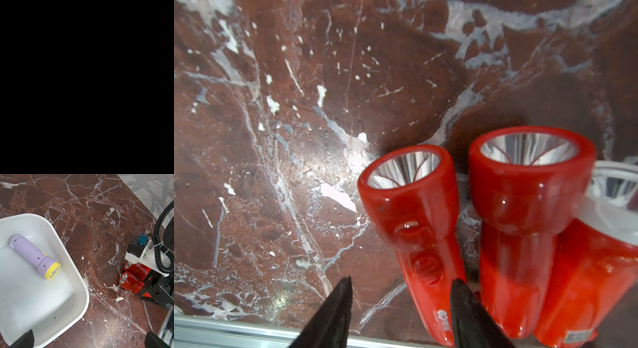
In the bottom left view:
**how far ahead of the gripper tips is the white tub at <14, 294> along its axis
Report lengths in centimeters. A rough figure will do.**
15

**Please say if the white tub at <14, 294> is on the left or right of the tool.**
left

